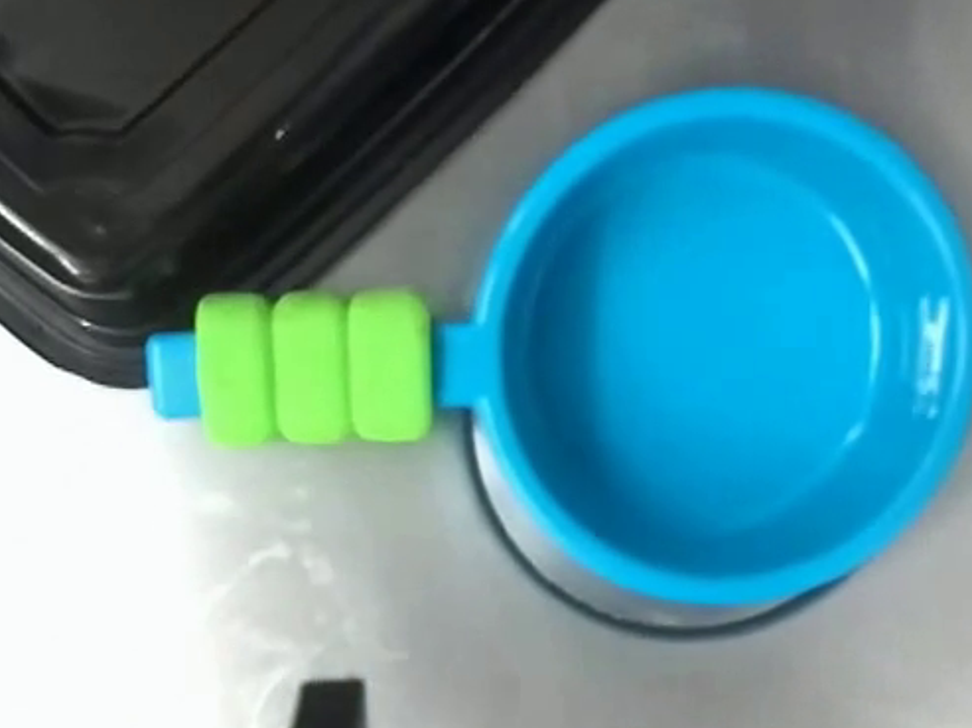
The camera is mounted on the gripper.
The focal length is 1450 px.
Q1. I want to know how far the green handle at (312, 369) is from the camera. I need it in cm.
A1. 32.2 cm

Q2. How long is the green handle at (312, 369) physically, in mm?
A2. 64 mm

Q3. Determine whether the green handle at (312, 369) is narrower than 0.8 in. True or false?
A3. false

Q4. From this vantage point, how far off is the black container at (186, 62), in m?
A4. 0.300 m

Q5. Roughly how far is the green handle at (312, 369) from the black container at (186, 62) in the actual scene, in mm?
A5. 69 mm

